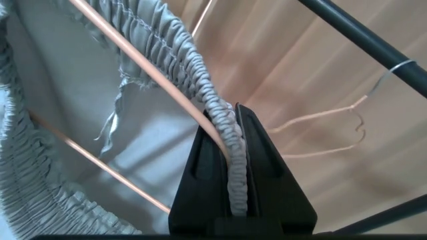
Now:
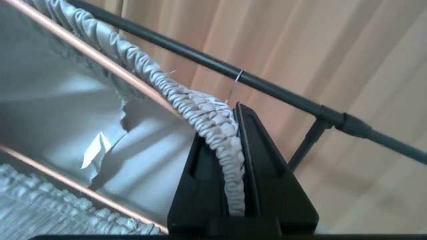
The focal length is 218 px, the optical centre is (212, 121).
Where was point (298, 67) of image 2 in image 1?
out of view
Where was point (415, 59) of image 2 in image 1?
out of view
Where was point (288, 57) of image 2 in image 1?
out of view
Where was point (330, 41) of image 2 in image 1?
out of view
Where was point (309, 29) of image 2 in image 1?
out of view
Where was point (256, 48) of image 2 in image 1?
[397, 35]
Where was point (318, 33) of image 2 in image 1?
out of view
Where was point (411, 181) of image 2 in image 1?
out of view
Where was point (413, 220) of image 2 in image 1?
out of view
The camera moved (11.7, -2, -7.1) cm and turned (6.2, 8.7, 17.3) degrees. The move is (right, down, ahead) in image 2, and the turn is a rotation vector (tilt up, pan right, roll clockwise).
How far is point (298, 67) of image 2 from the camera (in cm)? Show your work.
In image 1: out of view, so can't triangulate
Depth by eye ≈ 54.2 cm
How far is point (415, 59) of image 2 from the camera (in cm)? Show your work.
In image 1: out of view, so can't triangulate
Depth by eye ≈ 48.4 cm
